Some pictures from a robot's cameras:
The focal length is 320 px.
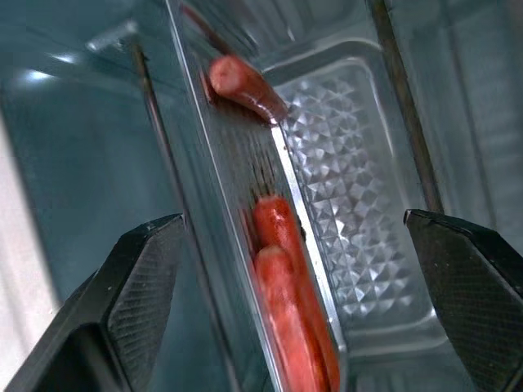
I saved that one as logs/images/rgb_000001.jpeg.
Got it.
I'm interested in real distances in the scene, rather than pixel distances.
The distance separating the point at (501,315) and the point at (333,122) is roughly 28.4 cm.
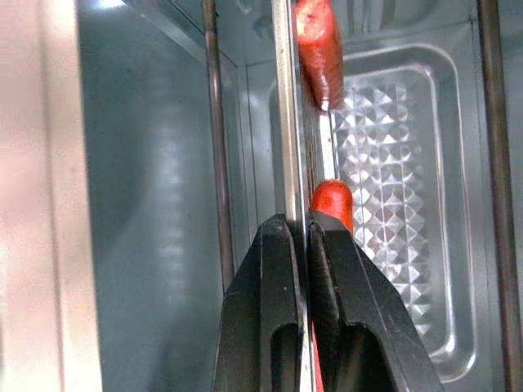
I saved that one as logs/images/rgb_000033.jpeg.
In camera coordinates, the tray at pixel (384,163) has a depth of 28.0 cm.
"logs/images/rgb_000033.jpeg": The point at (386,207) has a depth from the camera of 27.9 cm.
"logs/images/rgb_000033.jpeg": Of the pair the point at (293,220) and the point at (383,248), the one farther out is the point at (383,248).
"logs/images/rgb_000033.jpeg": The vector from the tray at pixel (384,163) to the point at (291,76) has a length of 21.8 cm.
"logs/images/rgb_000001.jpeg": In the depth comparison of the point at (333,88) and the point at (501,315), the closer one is the point at (501,315).
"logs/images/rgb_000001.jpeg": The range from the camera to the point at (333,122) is 32.8 cm.
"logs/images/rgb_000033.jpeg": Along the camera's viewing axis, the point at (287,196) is 8.7 cm out.
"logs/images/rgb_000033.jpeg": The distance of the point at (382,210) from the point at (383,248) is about 3.2 cm.
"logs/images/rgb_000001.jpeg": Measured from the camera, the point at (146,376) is 6.9 cm away.
